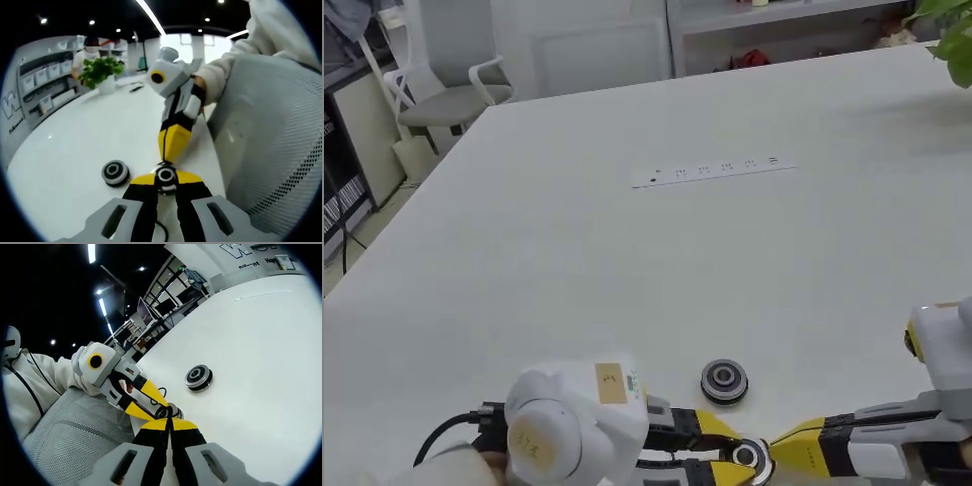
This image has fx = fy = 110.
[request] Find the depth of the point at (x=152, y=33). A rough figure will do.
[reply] about 3805 mm
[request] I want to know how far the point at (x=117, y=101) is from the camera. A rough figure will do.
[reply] about 475 mm
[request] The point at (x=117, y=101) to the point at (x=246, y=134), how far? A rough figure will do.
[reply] about 509 mm
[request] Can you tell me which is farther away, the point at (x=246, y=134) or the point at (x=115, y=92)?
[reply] the point at (x=115, y=92)
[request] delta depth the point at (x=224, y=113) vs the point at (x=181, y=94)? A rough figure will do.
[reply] about 41 mm
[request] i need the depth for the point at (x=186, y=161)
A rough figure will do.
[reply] about 158 mm
